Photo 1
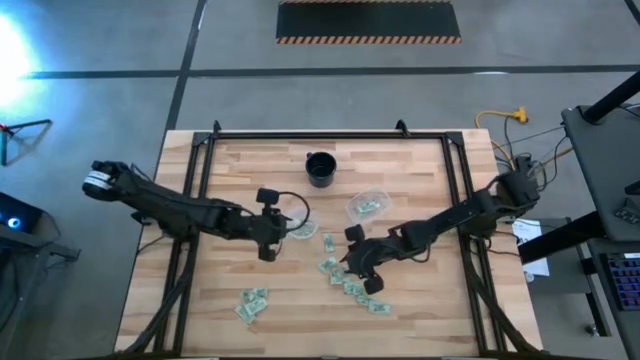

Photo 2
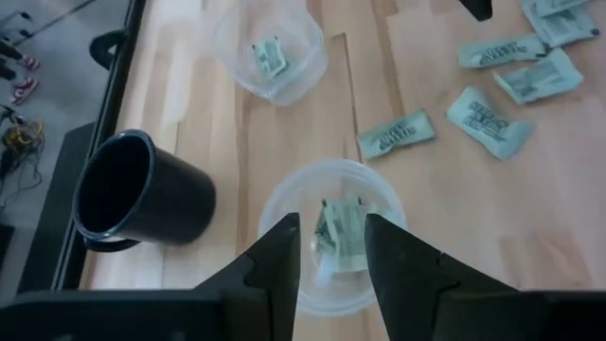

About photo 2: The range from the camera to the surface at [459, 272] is 6.5cm.
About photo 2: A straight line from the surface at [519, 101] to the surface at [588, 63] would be 5.3cm long.
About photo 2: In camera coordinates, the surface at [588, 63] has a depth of 22.5cm.
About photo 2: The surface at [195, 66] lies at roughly 42.5cm from the camera.
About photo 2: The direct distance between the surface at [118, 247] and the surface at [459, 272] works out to 34.4cm.
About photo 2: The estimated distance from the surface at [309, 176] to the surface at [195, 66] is 28.9cm.
